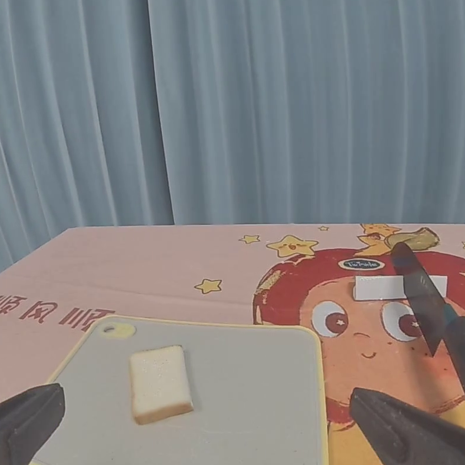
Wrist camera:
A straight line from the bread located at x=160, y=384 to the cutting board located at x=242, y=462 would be 9.7cm long.
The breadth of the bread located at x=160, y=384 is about 5.0cm.
